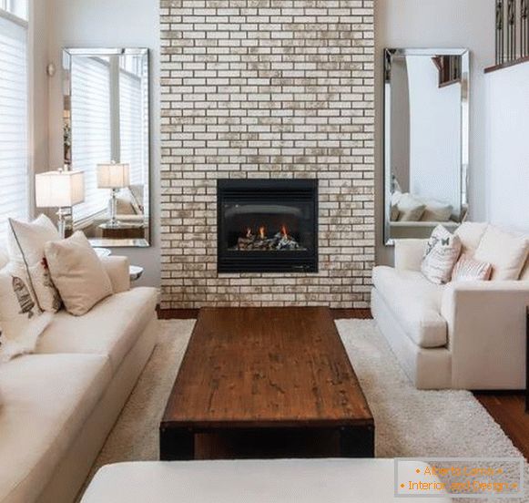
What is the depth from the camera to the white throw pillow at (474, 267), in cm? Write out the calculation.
Edges: (453, 268), (492, 268)
Physical size across the view: about 25.4 cm
Size in pixels = 492 - 453 = 39 px
Focal length: about 700 px
Depth = focal length * physical size / size in pixels = 700 * 25.4 / 39 = 455.9 cm
